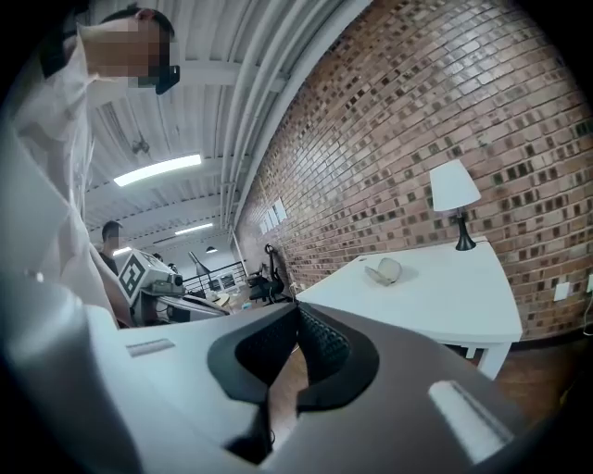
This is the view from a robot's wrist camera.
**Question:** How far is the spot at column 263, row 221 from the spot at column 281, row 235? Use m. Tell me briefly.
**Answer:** I get 0.7 meters.

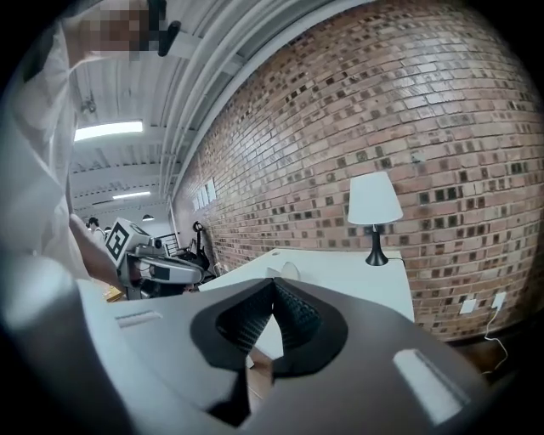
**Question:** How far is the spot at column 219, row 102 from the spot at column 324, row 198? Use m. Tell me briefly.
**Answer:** I get 1.7 meters.

